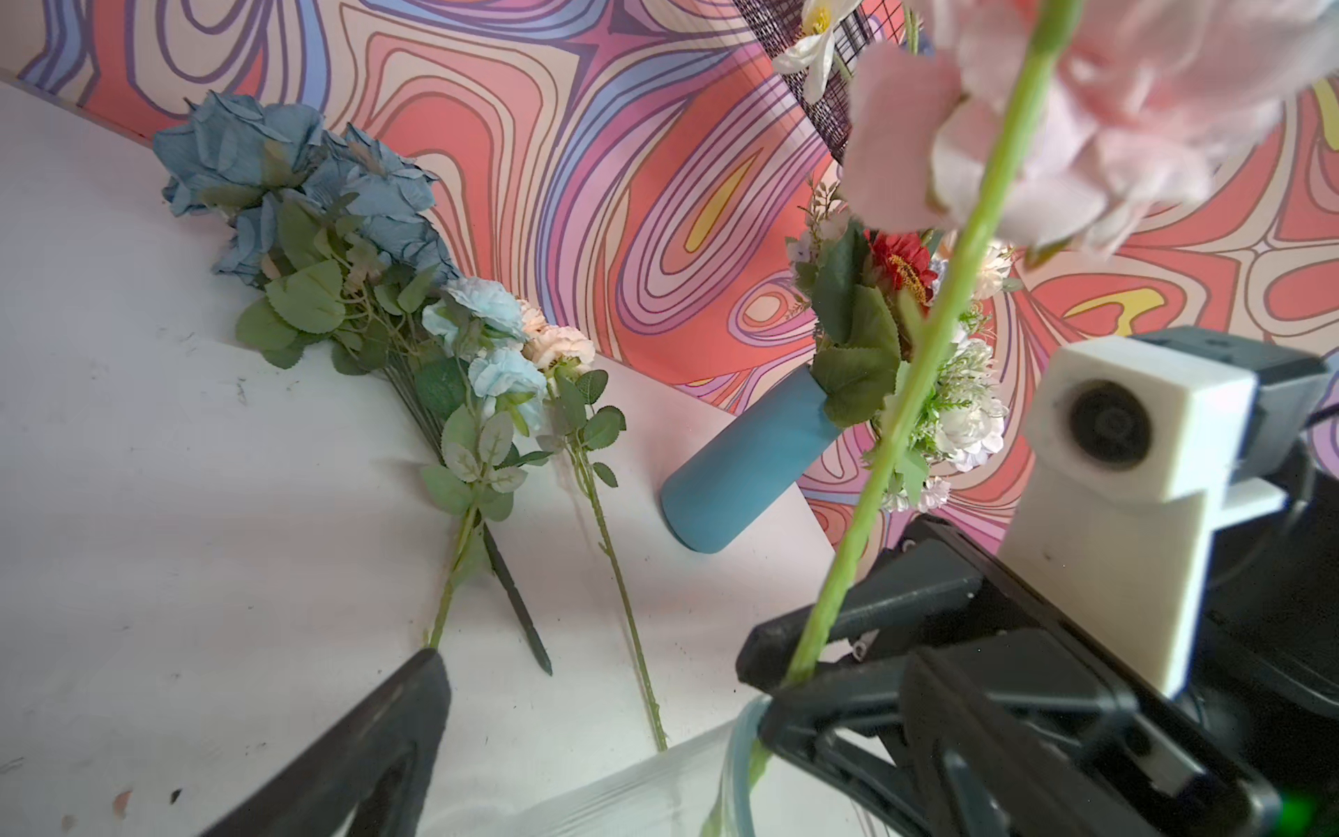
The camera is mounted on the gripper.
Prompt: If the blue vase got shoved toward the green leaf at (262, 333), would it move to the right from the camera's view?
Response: No.

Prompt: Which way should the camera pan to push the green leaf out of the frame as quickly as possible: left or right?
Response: Right.

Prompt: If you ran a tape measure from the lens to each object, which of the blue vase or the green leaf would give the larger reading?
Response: The blue vase.

